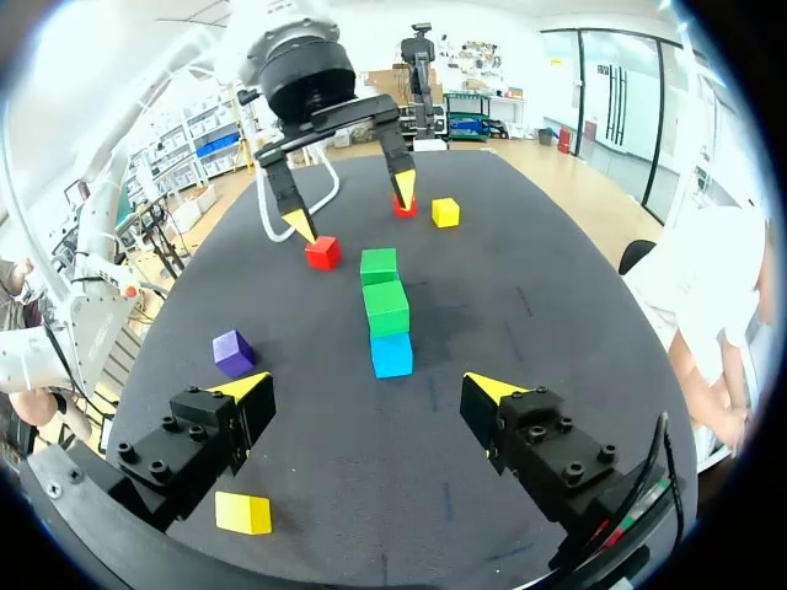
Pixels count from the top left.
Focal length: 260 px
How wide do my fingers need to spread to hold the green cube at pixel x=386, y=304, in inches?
approx. 1.2 inches
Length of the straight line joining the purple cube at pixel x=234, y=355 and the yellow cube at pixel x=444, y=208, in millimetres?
approx. 306 millimetres
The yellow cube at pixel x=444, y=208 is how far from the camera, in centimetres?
approx. 33.4 centimetres
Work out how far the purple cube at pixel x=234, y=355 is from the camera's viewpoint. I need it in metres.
approx. 0.201 metres
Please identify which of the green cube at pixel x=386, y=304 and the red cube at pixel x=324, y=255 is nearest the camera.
the green cube
